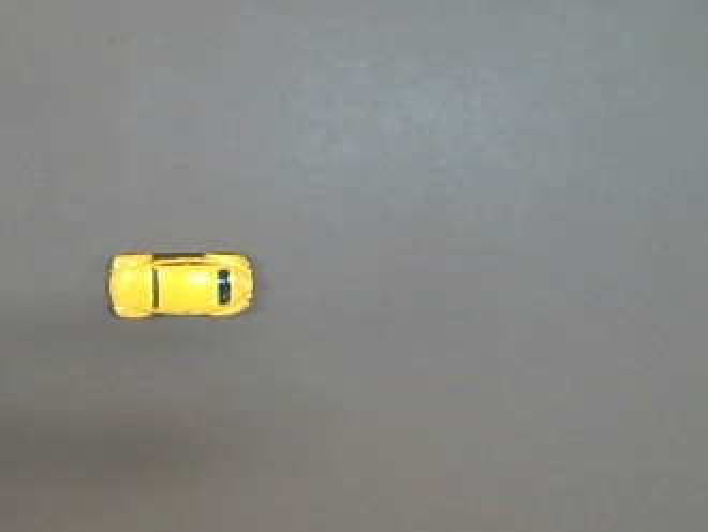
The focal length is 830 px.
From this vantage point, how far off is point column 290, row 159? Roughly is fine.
0.62m
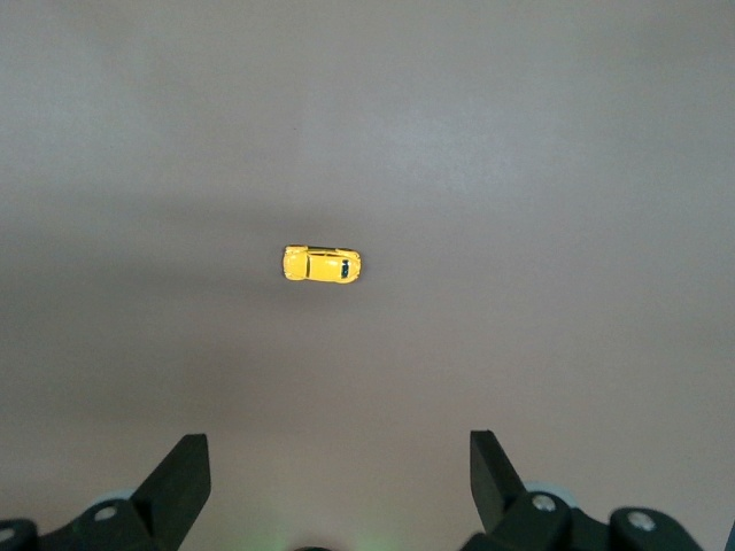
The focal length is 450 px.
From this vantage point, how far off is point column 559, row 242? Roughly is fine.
0.62m
